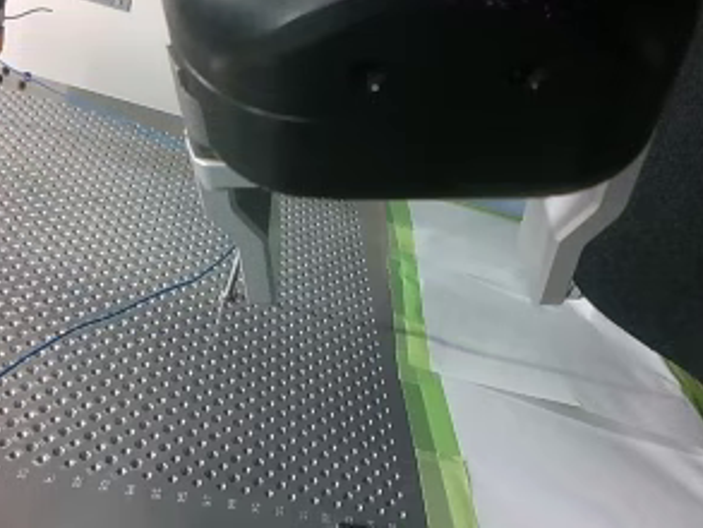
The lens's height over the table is 49cm.
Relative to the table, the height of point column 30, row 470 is 0cm.
